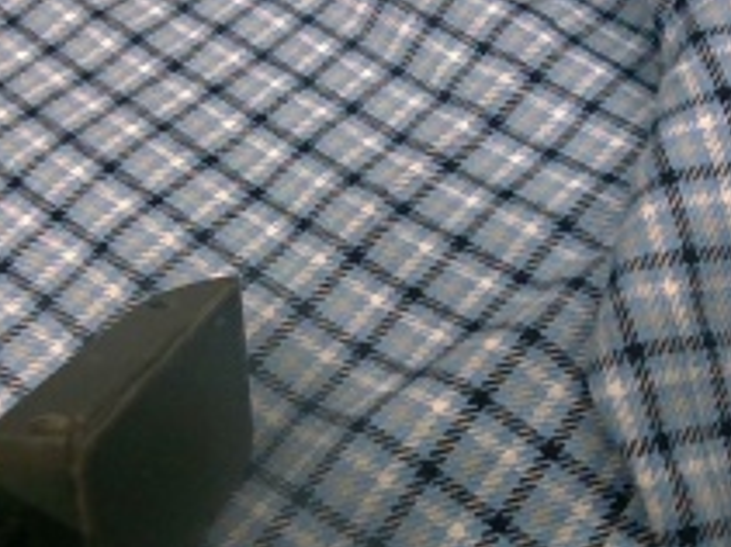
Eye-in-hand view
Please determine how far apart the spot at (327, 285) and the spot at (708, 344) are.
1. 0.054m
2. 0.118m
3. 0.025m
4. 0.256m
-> 1
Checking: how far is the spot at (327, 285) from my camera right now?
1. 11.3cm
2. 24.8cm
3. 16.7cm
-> 1
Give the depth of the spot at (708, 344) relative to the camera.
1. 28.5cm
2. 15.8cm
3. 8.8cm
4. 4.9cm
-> 3
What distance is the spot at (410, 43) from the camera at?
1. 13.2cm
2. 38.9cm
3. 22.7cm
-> 1
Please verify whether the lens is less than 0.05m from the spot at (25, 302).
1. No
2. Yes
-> 1
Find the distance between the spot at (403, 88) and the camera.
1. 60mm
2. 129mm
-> 2
